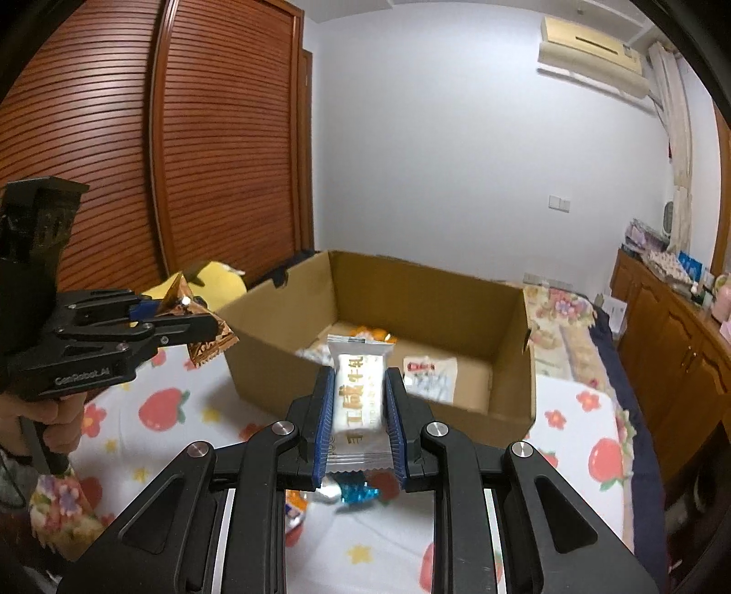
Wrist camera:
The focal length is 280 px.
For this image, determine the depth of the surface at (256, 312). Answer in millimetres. 320mm
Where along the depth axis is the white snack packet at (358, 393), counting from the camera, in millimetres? 105mm
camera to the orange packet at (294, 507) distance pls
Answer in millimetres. 190mm
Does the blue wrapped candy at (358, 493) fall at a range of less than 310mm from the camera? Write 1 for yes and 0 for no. 1
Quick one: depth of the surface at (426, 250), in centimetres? 211.1cm
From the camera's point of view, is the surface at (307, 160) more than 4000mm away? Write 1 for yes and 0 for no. 0
